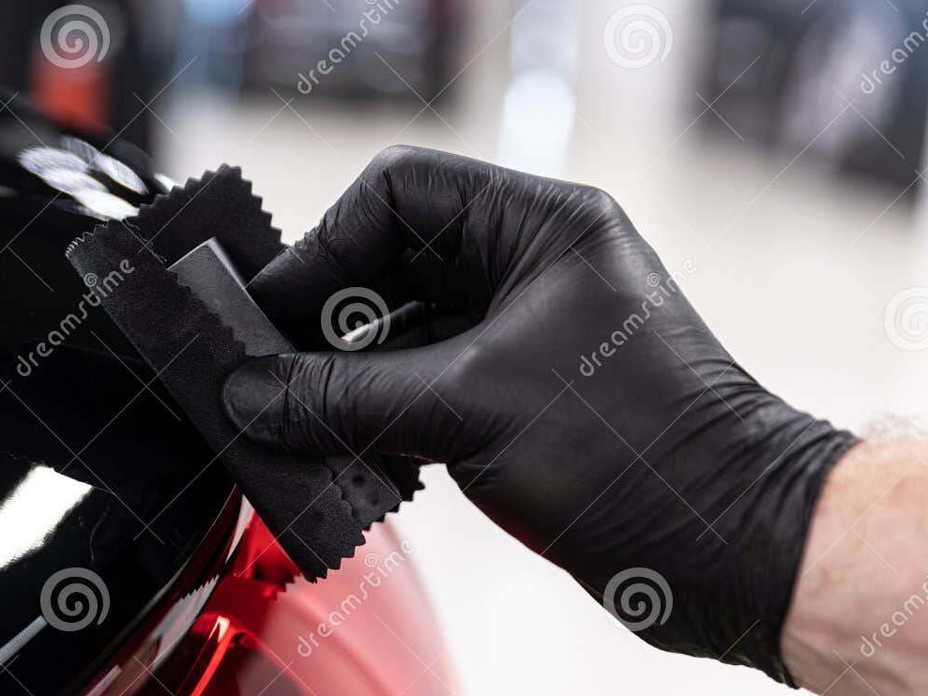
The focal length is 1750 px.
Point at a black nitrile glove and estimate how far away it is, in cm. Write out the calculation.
Location: (550, 396)
Edge pixels: (315, 229), (798, 567)
Size in the image = √((798 − 315)² + (567 − 229)²) = 590 px
True size ≈ 18.3 cm
Depth = focal length × true size ÷ size in the image = 1750 × 18.3 ÷ 590 = 54.3 cm
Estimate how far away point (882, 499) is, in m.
0.539
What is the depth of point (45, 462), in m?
0.436
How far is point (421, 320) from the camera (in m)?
0.606
